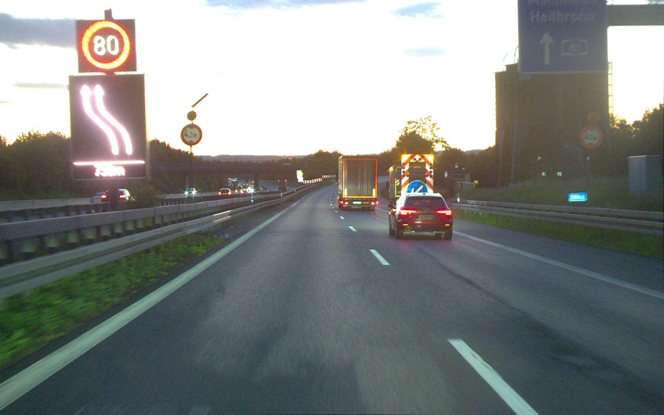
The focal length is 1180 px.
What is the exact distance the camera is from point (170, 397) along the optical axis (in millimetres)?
8829

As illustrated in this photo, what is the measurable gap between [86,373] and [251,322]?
4.07 metres

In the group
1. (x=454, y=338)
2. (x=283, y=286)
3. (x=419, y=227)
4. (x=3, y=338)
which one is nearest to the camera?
(x=3, y=338)

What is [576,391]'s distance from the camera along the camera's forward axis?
914 centimetres

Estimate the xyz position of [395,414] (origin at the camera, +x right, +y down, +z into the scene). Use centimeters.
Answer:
(45, 144, 816)

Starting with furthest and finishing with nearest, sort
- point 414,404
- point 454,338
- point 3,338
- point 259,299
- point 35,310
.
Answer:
point 259,299
point 35,310
point 454,338
point 3,338
point 414,404

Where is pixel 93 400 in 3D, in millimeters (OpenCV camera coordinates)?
(-1722, 1427, 8630)

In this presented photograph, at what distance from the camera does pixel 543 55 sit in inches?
1545

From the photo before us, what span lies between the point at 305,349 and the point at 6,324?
10.7 feet

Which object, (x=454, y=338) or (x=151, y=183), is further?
(x=151, y=183)

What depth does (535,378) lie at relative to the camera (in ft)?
32.2

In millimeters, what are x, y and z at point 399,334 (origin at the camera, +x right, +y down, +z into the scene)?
(749, 1392, 12666)

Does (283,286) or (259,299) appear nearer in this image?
(259,299)

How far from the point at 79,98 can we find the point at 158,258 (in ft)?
23.3

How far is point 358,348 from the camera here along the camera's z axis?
1154 centimetres

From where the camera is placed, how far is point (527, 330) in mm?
13154

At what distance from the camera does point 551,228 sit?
4218cm

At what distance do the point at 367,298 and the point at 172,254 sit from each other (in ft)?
31.5

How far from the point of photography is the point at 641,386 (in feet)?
30.5

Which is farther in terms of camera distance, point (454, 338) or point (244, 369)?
point (454, 338)

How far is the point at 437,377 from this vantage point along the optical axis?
32.3 feet

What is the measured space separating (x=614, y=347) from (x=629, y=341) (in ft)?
1.22

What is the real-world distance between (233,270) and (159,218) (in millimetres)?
3326
